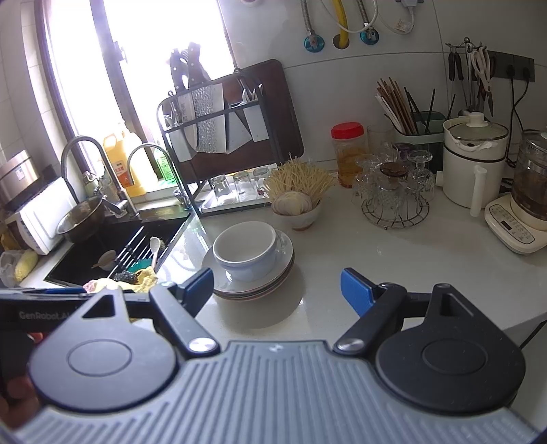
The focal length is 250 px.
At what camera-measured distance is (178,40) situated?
0.67 m

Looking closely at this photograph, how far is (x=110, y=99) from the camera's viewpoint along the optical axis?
0.88 meters

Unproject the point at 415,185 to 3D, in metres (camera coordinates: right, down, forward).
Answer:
(0.298, -0.053, 0.481)

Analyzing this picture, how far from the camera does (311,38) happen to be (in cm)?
55.3

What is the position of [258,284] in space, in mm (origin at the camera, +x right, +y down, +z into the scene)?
(-30, 124, 405)

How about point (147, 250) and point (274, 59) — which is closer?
point (274, 59)

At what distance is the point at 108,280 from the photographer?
574 millimetres

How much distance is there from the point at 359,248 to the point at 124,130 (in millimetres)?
973

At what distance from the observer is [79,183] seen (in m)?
1.04

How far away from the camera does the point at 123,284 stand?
0.55 metres

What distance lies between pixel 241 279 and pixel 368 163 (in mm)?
353

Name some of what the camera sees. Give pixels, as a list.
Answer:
- overexposed window (144, 68)

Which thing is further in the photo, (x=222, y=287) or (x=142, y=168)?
(x=142, y=168)

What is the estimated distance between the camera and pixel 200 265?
1.852 ft

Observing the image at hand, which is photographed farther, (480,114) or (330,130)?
(330,130)

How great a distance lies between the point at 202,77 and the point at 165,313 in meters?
0.60

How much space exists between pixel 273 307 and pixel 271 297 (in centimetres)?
2.2

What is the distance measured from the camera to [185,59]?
1.674 ft
